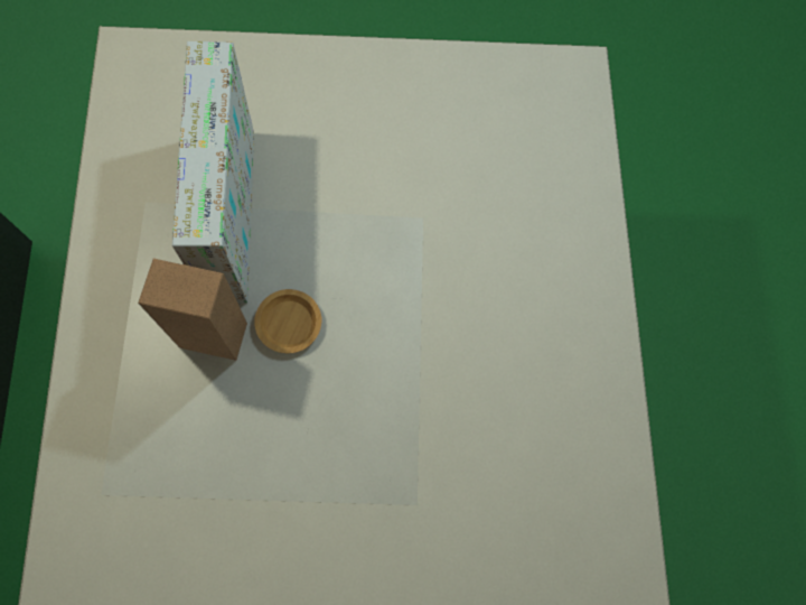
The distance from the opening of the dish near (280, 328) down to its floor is 7 millimeters.
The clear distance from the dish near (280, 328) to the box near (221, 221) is 12 millimeters.
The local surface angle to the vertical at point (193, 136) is 90 degrees.
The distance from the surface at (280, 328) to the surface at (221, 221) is 145 millimeters.
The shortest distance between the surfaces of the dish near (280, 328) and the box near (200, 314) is 7 millimeters.
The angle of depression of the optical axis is 72 degrees.
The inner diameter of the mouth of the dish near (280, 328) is 49 millimeters.
